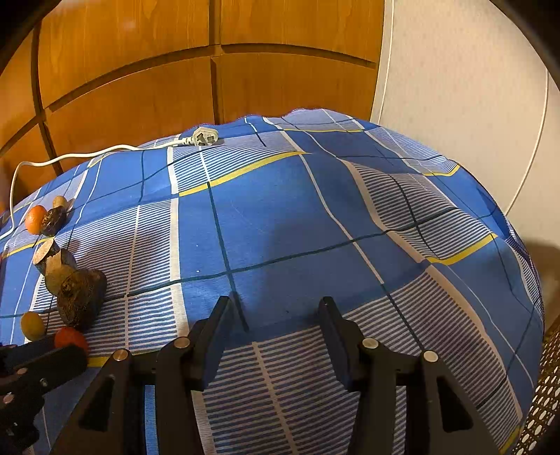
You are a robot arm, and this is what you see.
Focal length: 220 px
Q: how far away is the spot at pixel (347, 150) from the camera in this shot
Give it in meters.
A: 0.288 m
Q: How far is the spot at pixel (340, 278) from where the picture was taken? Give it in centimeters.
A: 13.9 cm
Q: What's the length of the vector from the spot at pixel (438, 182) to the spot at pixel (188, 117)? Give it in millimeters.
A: 455 mm
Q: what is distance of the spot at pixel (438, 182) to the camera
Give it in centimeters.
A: 25.8 cm
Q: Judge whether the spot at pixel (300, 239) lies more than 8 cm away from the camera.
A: Yes
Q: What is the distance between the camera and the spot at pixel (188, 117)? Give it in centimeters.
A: 33.6 cm
